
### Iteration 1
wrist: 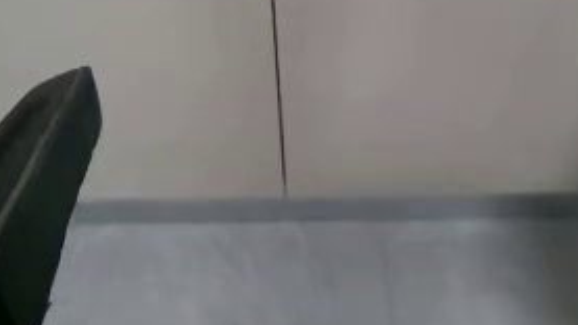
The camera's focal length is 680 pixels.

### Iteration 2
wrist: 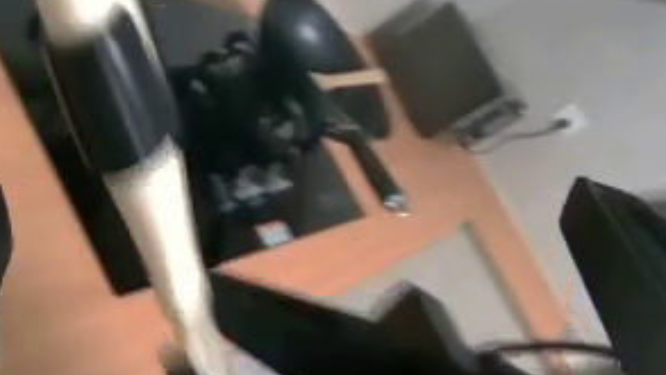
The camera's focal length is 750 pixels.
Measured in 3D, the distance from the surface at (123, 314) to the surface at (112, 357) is five centimetres.
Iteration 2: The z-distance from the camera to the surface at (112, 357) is sixty-three centimetres.
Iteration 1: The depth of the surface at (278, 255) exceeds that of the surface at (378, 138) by seventeen centimetres.
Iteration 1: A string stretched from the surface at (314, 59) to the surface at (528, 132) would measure twenty-seven centimetres.
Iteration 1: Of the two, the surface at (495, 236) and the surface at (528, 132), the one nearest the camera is the surface at (528, 132).
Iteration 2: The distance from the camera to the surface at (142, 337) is sixty-seven centimetres.
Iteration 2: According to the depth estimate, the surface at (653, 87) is one hundred eighty-six centimetres from the camera.
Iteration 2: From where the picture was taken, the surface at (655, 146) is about one hundred ninety-two centimetres away.
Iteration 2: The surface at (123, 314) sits sixty-seven centimetres from the camera.
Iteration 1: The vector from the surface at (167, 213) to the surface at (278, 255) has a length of seventeen centimetres.
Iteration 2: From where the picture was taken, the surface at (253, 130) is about ninety-six centimetres away.
